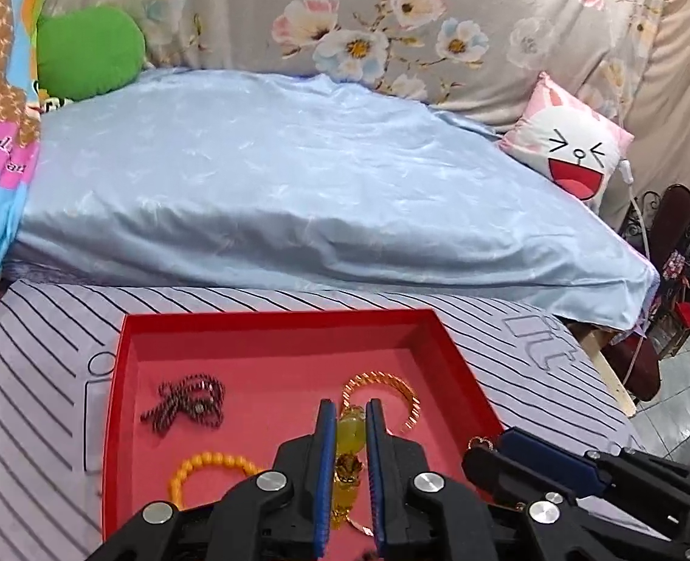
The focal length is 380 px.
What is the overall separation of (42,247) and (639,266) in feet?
3.49

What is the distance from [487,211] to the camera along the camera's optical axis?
1.886ft

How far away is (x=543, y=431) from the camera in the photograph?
0.28m

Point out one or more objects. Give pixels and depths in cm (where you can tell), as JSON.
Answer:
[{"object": "twisted gold cuff", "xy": [385, 388], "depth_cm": 28.6}, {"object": "yellow chunky-bead bracelet", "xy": [349, 434]}, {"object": "tiled floor", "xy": [678, 403]}, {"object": "dark bead string", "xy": [185, 397]}, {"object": "red tray", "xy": [283, 336], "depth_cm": 27.4}, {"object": "white-pink face cushion", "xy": [568, 151], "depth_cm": 93.1}]

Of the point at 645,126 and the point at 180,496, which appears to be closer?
the point at 180,496

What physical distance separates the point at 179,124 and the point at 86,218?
31.2 centimetres

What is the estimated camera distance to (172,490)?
7.08 inches

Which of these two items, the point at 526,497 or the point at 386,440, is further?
the point at 526,497

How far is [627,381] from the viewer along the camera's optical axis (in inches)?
33.97

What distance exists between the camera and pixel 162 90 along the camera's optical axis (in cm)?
75.3

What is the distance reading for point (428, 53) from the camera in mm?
997

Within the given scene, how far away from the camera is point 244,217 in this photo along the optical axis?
0.39 m

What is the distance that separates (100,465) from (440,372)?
26.0 centimetres

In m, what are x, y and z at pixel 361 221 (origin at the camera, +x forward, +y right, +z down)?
(0.432, 0.019, -0.068)

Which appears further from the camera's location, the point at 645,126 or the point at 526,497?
the point at 645,126

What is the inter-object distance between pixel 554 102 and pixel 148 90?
115.5 centimetres

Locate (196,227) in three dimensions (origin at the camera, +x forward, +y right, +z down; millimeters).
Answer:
(378, -159, -59)

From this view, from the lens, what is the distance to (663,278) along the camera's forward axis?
1.07 m
